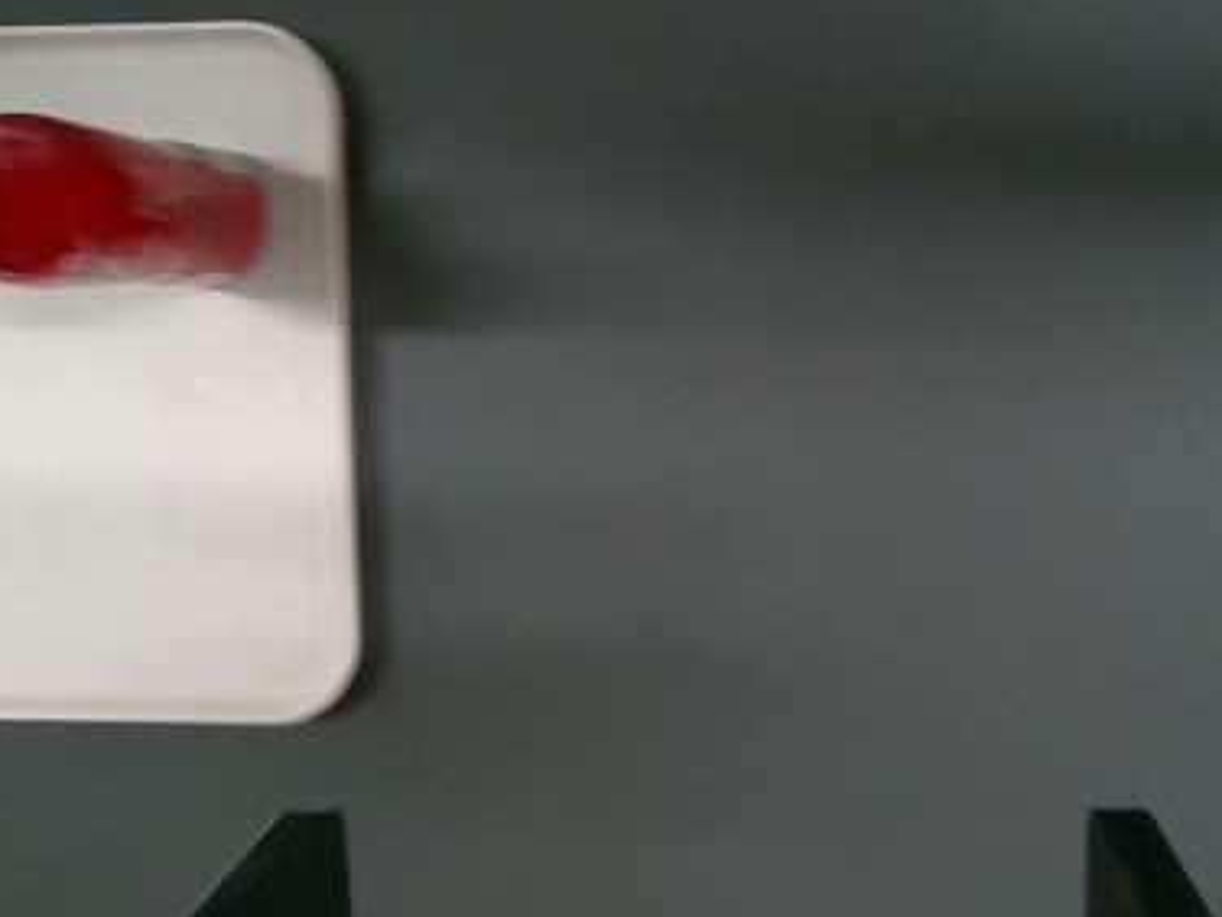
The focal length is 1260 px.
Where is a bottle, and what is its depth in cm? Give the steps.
Location: (34, 199)
Endpoints: (8, 115), (8, 281)
Size in the image = 281 − 115 = 166 px
True size ≈ 4.7 cm
Distance = focal length × true size ÷ size in the image = 1260 × 4.7 ÷ 166 = 35.7 cm
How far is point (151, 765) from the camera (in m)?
0.501
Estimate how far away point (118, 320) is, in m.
0.485
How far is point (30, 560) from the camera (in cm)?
49.5
